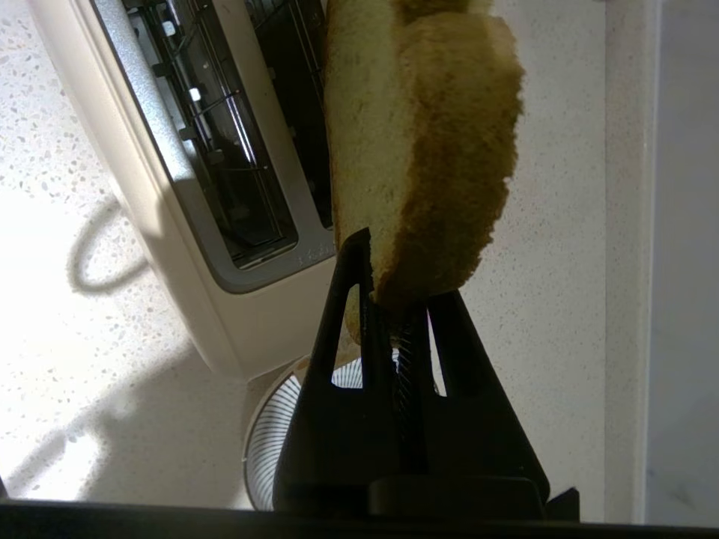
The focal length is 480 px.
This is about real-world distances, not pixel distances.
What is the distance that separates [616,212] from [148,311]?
488 millimetres

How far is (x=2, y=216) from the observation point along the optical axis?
28.1 cm

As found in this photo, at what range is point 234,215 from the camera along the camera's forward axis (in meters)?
0.182

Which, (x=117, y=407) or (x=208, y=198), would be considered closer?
(x=208, y=198)

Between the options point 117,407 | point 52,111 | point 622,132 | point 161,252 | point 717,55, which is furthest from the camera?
point 622,132

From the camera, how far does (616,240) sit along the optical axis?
1.807 ft

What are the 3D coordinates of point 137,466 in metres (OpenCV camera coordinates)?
(-0.163, 0.144, 0.347)

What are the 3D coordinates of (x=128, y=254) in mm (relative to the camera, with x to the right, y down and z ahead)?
(-154, -10, 315)

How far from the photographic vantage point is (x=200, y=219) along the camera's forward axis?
0.579ft

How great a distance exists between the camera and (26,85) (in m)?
0.275

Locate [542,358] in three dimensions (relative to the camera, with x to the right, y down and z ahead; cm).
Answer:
(20.2, 9.8, 54.3)

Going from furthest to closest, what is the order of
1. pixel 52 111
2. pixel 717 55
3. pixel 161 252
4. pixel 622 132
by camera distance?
1. pixel 622 132
2. pixel 717 55
3. pixel 52 111
4. pixel 161 252

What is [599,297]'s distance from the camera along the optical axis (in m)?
0.570

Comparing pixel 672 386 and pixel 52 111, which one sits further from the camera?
pixel 672 386

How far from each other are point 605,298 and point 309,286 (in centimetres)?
48.4

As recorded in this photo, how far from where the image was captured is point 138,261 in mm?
318

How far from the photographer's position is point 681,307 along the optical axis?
52.6cm

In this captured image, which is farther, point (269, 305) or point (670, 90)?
point (670, 90)

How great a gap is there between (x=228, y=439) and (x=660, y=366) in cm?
48.8

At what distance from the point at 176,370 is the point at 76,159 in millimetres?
155

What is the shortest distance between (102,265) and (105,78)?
185 mm

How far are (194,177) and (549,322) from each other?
0.463 meters

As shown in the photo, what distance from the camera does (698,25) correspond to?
0.444 meters
